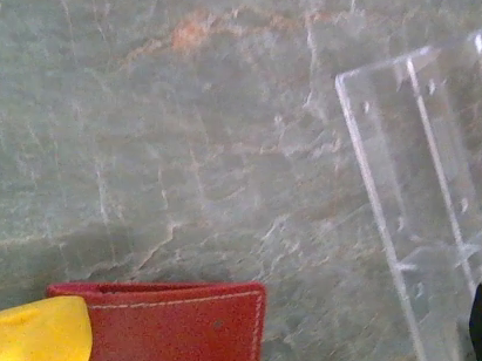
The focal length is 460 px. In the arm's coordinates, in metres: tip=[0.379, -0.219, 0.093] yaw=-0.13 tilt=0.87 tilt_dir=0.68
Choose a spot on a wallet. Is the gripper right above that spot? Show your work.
Wallet: at (176, 346)
Going straight down, the gripper lands at: (133, 265)
Error right in the picture ≈ 0.007 m
Error up in the picture ≈ -0.023 m
Picture right, in the arm's axes = (cos(yaw), sin(yaw)) = (cos(-0.13), sin(-0.13)) = (0.992, -0.130)
Picture up, in the arm's axes = (-sin(yaw), cos(yaw)) = (0.130, 0.992)
Move = error right × picture right + error up × picture up = 0.007 × (0.992, -0.130) + (-0.023) × (0.130, 0.992) = (0.004, -0.024) m
Goal = tip + move = (0.379, -0.219) + (0.004, -0.024) = (0.383, -0.243) m
Length of the move = √(0.004² + (-0.024)²) = 0.024 m
Lined up (within 0.02 m)? 0.024 ≥ 0.02, so no
